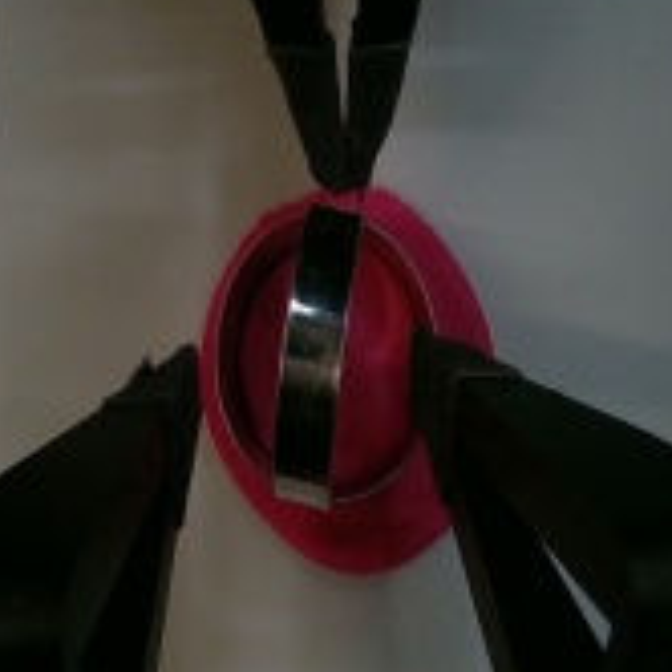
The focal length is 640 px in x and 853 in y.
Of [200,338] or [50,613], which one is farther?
[200,338]

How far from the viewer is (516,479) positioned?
0.101 m

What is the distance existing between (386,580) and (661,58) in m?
0.141

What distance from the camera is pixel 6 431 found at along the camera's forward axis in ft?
0.638

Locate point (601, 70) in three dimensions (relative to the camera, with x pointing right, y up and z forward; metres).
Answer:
(0.079, 0.059, 0.194)

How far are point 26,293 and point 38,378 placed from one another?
0.021m

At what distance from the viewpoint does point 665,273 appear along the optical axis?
7.55 inches

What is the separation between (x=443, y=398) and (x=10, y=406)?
0.142 meters

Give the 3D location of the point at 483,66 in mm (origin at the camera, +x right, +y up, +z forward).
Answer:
(45, 62, 195)

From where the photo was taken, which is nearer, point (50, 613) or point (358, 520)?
point (50, 613)

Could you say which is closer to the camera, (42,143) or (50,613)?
(50,613)

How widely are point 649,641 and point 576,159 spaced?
13.9 cm

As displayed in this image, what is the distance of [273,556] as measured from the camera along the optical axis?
19.1 centimetres

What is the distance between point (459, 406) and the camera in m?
0.121

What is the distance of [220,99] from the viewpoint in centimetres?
19.7

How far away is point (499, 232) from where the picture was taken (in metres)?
0.193

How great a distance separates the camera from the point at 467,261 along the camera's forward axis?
0.634 ft

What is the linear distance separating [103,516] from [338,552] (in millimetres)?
105

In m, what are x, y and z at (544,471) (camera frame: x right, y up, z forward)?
(0.029, -0.014, 0.092)

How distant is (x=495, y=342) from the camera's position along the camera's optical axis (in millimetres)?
192
